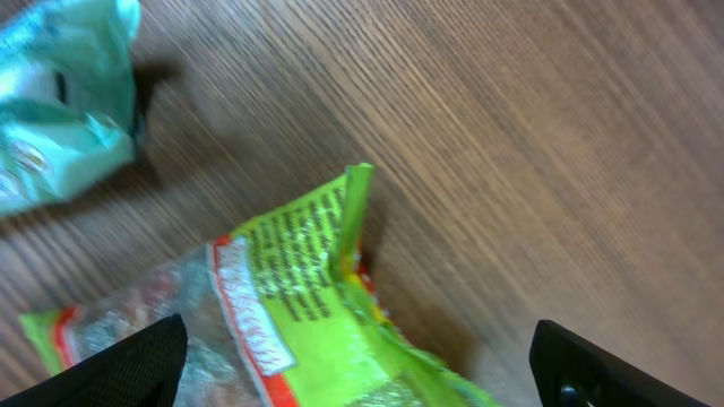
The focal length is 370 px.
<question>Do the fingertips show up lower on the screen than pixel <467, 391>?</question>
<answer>no</answer>
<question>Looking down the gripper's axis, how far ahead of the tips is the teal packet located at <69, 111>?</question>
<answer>4.9 centimeters</answer>
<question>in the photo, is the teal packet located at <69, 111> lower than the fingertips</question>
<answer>no</answer>
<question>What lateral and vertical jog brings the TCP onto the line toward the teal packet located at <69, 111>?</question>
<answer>left by 9.5 centimeters, then up by 4.9 centimeters</answer>
